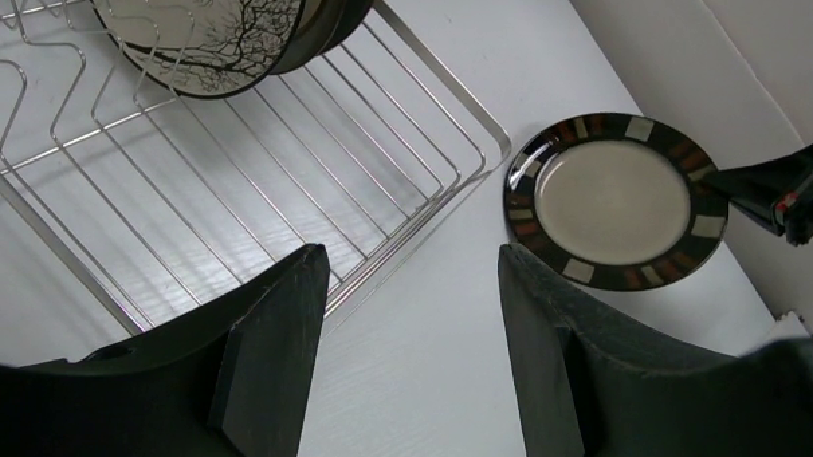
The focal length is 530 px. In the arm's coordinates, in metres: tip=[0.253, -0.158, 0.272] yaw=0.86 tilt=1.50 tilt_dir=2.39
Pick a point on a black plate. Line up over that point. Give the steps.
Black plate: at (700, 240)
Going straight down, the gripper lands at: (234, 420)
Gap right in the image ≈ 0.378 m
Gap up in the image ≈ 0.175 m
Image right, in the arm's axes = (cos(yaw), sin(yaw)) = (cos(0.86), sin(0.86)) = (0.652, 0.758)
Image up, in the arm's axes = (-sin(yaw), cos(yaw)) = (-0.758, 0.652)
Move = gap right × image right + gap up × image up = 0.378 × (0.652, 0.758) + 0.175 × (-0.758, 0.652) = (0.114, 0.401) m
New position = tip + move = (0.253, -0.158) + (0.114, 0.401) = (0.367, 0.243) m
Distance to move = √(0.114² + 0.401²) = 0.417 m
Lined up before moving (within 0.02 m)? 0.417 ≥ 0.02, so no
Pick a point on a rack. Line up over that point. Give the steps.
Rack: at (164, 197)
Going straight down, the gripper lands at: (234, 420)
Gap right in the image ≈ -0.081 m
Gap up in the image ≈ 0.143 m
Image right, in the arm's axes = (cos(yaw), sin(yaw)) = (cos(0.86), sin(0.86)) = (0.652, 0.758)
Image up, in the arm's axes = (-sin(yaw), cos(yaw)) = (-0.758, 0.652)
Move = gap right × image right + gap up × image up = -0.081 × (0.652, 0.758) + 0.143 × (-0.758, 0.652) = (-0.161, 0.032) m
New position = tip + move = (0.253, -0.158) + (-0.161, 0.032) = (0.092, -0.126) m
Distance to move = √((-0.161)² + 0.032²) = 0.164 m
Lined up before moving (within 0.02 m)? 0.164 ≥ 0.02, so no
